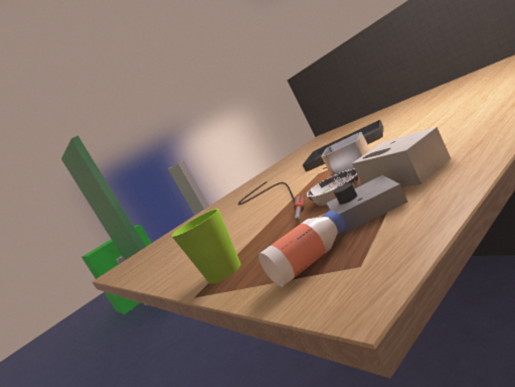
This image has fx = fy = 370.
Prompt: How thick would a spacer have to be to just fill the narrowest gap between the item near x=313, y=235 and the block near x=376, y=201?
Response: 0.5 centimetres

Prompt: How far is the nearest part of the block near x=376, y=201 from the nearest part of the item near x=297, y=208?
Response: 7.0 centimetres

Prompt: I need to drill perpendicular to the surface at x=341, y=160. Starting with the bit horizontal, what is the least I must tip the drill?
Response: 0°

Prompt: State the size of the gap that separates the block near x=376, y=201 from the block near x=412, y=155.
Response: 0.7 centimetres

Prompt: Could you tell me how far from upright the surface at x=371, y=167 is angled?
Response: 0°

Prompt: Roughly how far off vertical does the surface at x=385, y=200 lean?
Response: 0°

